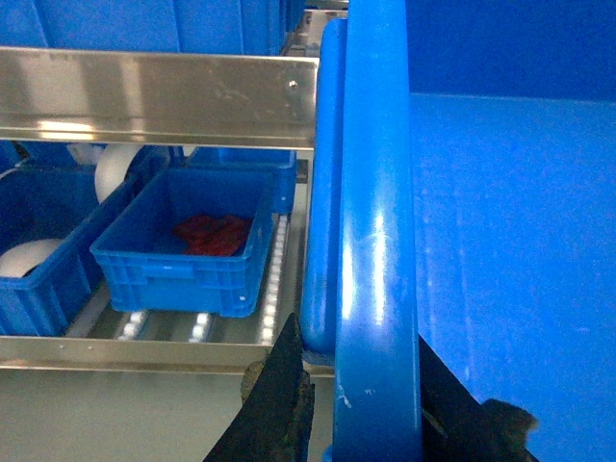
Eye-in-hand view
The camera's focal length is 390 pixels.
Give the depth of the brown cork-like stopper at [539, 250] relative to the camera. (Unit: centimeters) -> There isn't a brown cork-like stopper in this view.
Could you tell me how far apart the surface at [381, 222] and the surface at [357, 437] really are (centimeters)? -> 4.0 cm.
